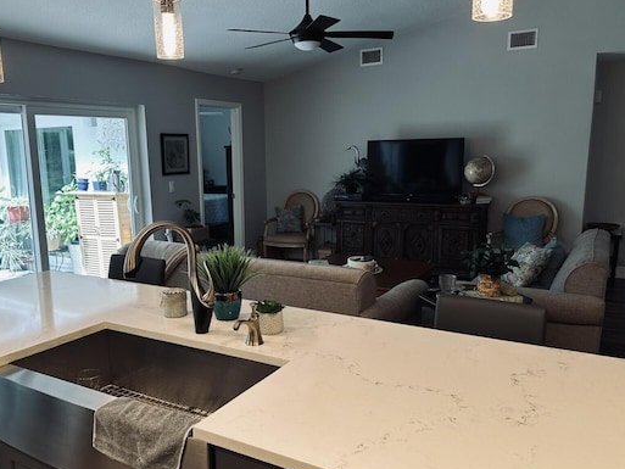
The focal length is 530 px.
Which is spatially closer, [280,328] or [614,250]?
[280,328]

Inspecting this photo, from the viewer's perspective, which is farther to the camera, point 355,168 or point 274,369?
point 355,168

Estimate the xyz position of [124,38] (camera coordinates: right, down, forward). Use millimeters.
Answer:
(-1649, -1722, 4660)

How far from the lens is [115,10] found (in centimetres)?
402

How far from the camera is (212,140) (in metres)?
9.68

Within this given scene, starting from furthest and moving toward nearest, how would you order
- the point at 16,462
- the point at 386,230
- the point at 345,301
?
the point at 386,230, the point at 345,301, the point at 16,462

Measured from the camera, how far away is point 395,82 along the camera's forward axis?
6719 mm

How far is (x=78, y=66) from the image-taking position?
4.79 meters

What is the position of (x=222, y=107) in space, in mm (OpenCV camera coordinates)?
(-1163, -1628, 6868)

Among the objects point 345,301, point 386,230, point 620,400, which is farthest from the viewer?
point 386,230

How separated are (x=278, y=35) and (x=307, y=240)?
2578 mm

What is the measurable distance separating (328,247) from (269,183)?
1.35 m

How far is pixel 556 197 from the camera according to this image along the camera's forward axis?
6.07 metres

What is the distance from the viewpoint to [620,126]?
6.29m

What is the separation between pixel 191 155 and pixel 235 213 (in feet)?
4.22

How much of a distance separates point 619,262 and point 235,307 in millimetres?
6019

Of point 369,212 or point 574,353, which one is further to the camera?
point 369,212

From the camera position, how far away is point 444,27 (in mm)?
6374

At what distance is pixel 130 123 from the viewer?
5.52 meters

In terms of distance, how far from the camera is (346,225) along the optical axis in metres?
6.67

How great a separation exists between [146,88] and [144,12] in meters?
1.49

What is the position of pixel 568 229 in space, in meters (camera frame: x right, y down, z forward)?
(2.81, -0.05, 6.04)

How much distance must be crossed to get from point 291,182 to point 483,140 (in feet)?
8.50
